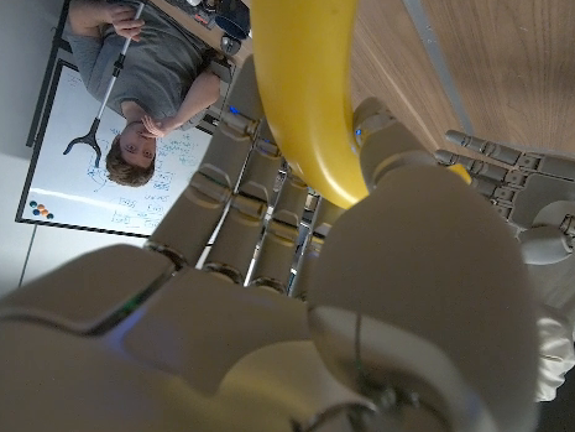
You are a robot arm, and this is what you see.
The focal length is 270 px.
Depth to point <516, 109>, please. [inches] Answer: approximately 15.3 inches
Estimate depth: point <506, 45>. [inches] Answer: approximately 11.4 inches
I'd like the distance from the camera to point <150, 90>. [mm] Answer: approximately 1306 millimeters
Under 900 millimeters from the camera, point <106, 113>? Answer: no
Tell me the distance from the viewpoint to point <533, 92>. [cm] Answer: approximately 33.9 centimeters
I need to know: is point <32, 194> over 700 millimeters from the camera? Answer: yes
